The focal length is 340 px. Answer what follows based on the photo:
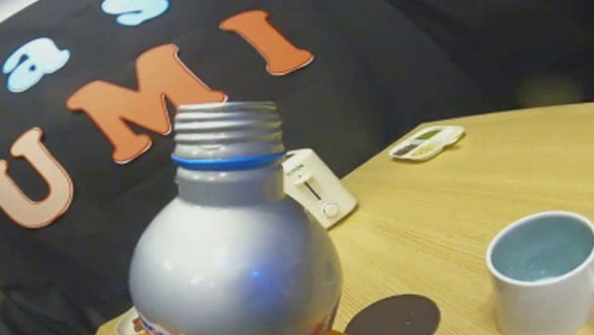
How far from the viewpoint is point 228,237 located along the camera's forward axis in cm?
7.4

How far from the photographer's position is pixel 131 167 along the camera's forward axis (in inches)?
25.85

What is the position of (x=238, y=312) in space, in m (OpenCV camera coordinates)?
(-0.012, 0.037, 0.068)

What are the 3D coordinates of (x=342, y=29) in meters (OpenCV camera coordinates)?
(0.120, -0.371, 0.730)

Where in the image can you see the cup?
(543, 277)

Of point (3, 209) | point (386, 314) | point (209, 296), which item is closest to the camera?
point (209, 296)

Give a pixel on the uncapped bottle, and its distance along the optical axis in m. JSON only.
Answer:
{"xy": [233, 274], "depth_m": 0.070}

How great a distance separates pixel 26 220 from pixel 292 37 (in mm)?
782

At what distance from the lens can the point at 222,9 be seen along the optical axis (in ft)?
2.210

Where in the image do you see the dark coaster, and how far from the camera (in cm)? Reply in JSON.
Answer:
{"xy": [392, 322], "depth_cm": 22.9}

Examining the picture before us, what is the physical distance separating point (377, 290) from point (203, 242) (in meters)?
0.252

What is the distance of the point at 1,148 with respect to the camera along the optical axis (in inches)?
22.40

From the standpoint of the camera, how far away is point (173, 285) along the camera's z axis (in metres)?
0.070

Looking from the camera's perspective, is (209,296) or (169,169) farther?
(169,169)

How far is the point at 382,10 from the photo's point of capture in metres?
0.724

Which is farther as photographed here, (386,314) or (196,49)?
(196,49)

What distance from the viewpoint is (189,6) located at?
65.8cm

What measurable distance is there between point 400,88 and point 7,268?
1.086 meters

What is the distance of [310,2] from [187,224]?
788 mm

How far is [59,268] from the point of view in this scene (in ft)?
2.026
